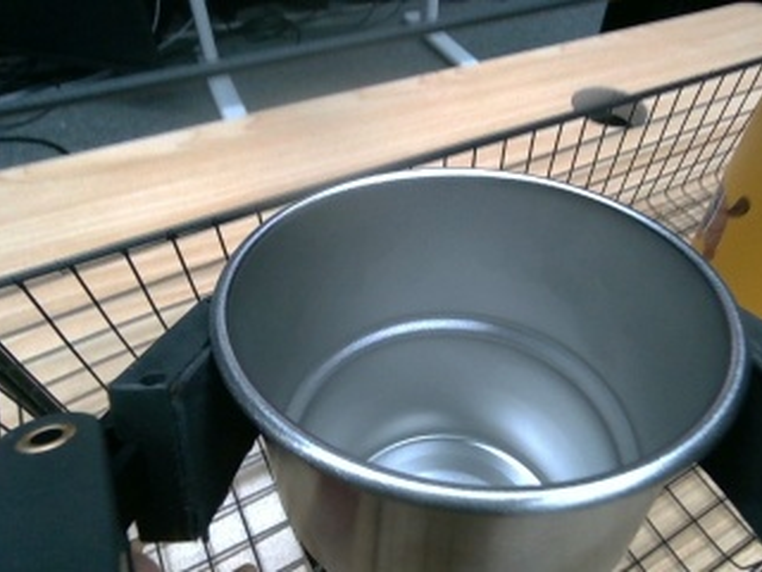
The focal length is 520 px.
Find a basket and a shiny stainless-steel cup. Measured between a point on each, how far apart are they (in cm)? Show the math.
Basket: at (639, 137), depth ≈ 31.8 cm
Shiny stainless-steel cup: at (479, 337), depth ≈ 12.5 cm
Gap across the image ≈ 16.3 cm
Depth gap = 31.8 - 12.5 = 19.3 cm
Total distance = sqrt(gap across the image^2 + depth gap^2) = sqrt(16.3^2 + 19.3^2) = 25.3 cm
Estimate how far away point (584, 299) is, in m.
0.101
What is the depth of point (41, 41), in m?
1.333
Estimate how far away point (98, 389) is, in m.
0.194
